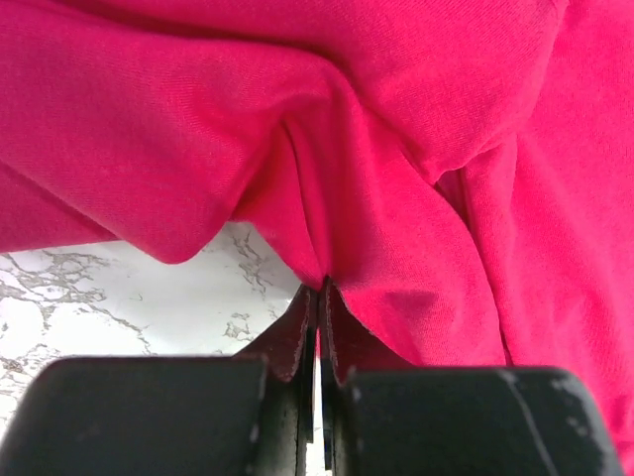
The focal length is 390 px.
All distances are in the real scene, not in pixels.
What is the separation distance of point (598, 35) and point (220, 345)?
17.1 cm

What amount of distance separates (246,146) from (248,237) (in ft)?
0.136

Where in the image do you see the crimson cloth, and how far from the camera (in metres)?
(396, 149), 0.114 metres

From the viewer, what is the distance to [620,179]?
156 mm

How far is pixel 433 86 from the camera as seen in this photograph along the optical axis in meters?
0.098

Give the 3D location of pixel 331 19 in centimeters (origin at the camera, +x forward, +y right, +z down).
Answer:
(8.6, 0.2, -4.9)

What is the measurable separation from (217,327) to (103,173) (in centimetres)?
7.6

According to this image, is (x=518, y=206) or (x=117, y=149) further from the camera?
(x=518, y=206)

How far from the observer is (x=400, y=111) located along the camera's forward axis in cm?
10.3

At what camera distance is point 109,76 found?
3.27 inches

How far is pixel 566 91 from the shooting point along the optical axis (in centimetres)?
13.4

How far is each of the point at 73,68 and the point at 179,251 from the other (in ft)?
0.161

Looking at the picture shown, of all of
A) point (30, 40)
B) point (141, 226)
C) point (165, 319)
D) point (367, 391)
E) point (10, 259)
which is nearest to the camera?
point (367, 391)

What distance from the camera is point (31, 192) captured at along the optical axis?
10.2cm

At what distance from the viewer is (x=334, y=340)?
0.087 metres

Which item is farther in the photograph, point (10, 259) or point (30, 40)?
point (10, 259)

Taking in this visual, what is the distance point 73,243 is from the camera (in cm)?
11.4

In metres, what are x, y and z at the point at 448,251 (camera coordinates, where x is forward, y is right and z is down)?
(0.128, 0.041, 0.004)
